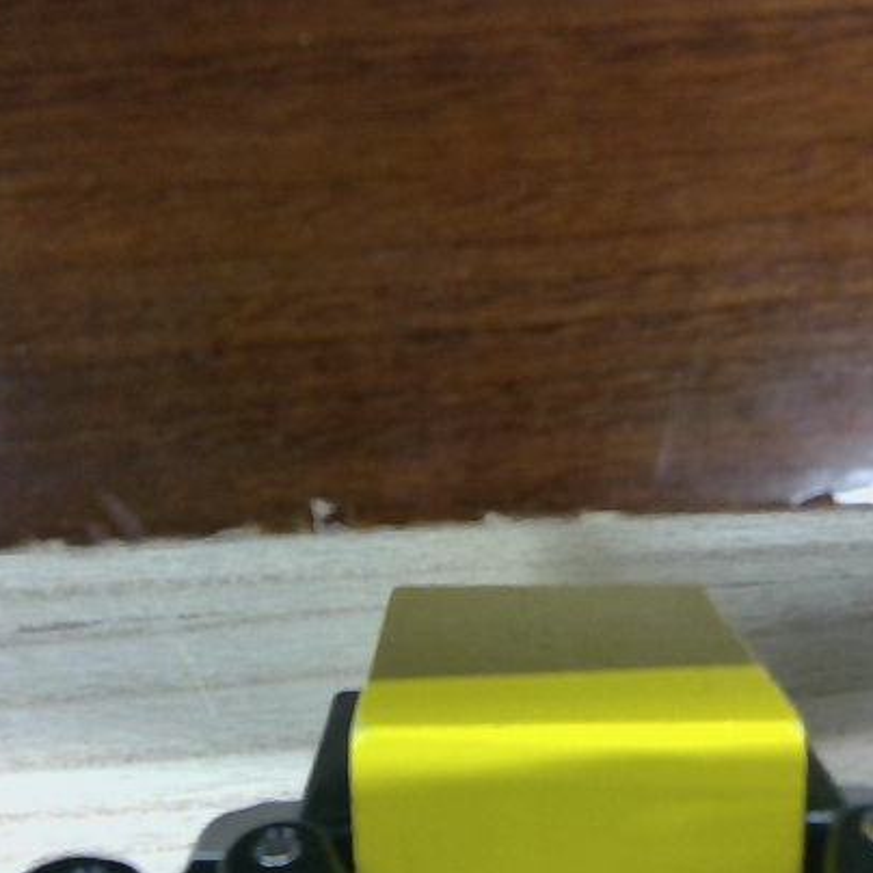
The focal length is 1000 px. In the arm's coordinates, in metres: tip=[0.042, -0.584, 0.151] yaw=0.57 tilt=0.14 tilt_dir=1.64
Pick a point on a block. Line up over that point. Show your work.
Block: pixel (571, 753)
Where the gripper would land: (548, 739)
Error right in the picture: about -0.005 m (as if seen from straight overhead; perspective puts the point's pixel right of the landing spot)
Error up in the picture: about 0.016 m
Picture right, in the arm's axes = (cos(yaw), sin(yaw)) = (cos(0.57), sin(0.57)) = (0.842, 0.540)
Picture up, in the arm's axes = (-sin(yaw), cos(yaw)) = (-0.540, 0.842)
Move = error right * picture right + error up * picture up = -0.005 * (0.842, 0.540) + 0.016 * (-0.540, 0.842) = (-0.013, 0.011) m
Goal = tip + move = (0.042, -0.584) + (-0.013, 0.011) = (0.029, -0.573) m
Length of the move = sqrt((-0.013)^2 + 0.011^2) = 0.017 m
Lined up already (within 0.02 m)? 0.017 < 0.02, so yes
